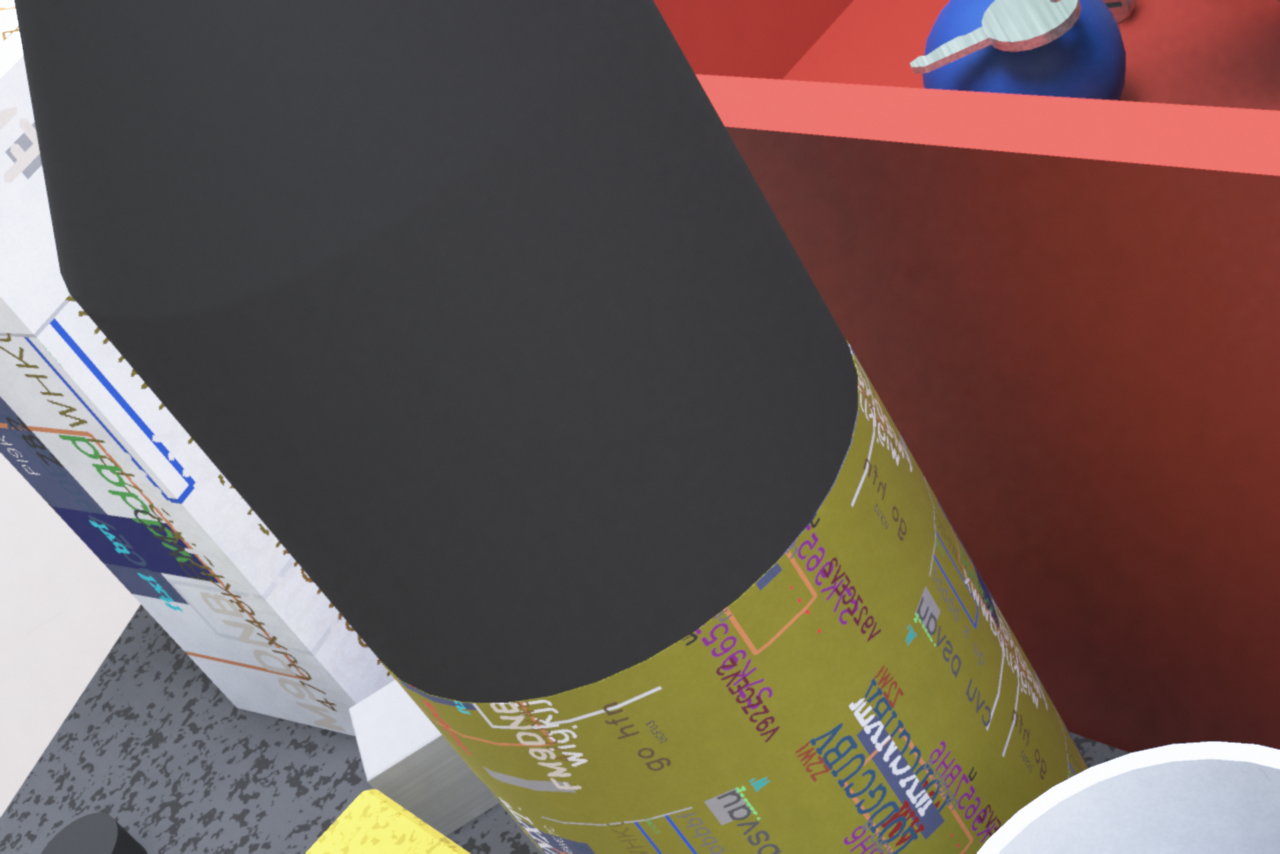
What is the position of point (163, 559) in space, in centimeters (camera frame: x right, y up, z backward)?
(-12.4, -3.4, -53.6)

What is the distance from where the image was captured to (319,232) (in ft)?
0.802

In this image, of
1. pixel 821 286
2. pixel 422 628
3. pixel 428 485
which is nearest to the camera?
pixel 428 485

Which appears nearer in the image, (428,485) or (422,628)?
(428,485)

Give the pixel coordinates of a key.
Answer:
(1007, 30)

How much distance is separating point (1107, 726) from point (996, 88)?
0.659ft

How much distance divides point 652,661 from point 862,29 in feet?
1.496

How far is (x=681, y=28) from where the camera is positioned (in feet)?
2.210

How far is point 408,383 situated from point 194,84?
0.145ft

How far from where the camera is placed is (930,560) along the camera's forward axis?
318mm

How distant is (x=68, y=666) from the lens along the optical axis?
37.37 inches

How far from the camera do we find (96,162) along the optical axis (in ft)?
0.831

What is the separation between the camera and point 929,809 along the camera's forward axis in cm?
32.1

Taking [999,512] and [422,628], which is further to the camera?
[999,512]

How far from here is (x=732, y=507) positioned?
28.2 centimetres

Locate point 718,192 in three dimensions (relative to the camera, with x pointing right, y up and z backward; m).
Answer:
(0.011, 0.031, -0.277)

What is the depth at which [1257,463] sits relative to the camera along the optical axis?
1.070ft

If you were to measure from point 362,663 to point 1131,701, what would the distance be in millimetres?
214
